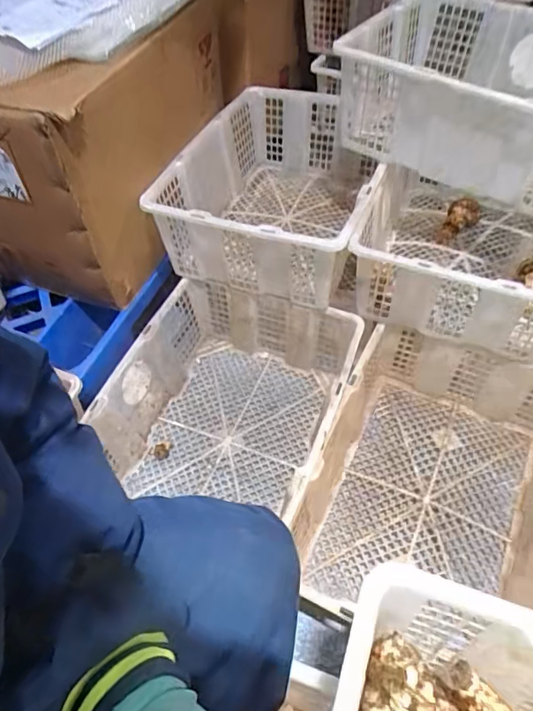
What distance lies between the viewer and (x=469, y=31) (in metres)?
0.85

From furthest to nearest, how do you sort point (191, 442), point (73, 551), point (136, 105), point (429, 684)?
1. point (191, 442)
2. point (136, 105)
3. point (429, 684)
4. point (73, 551)

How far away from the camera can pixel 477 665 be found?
35.6cm

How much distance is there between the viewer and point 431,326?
80.8cm

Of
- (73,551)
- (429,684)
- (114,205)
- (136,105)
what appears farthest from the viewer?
(114,205)

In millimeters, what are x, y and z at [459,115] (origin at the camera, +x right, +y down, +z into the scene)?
(263, -328, 681)

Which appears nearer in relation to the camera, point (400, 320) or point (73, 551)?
point (73, 551)

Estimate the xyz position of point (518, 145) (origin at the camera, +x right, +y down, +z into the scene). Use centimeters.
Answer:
(35.5, -29.6, 70.3)

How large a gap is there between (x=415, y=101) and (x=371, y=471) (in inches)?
22.81

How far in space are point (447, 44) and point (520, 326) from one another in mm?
531

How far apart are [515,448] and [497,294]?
1.028 ft

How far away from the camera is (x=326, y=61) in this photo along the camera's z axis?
1.00 meters

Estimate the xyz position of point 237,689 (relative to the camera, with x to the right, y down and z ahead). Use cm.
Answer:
(-1.9, 22.5, 33.7)

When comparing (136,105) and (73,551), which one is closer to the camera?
(73,551)

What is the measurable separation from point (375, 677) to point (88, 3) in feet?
2.95

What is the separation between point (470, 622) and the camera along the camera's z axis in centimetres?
33.6

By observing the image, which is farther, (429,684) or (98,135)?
(98,135)

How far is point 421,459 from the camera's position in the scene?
86.1 centimetres

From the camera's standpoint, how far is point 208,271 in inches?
34.95

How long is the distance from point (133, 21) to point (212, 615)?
754 mm

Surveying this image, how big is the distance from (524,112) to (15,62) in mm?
698

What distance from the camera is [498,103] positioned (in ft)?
2.15

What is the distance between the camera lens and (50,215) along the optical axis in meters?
0.74
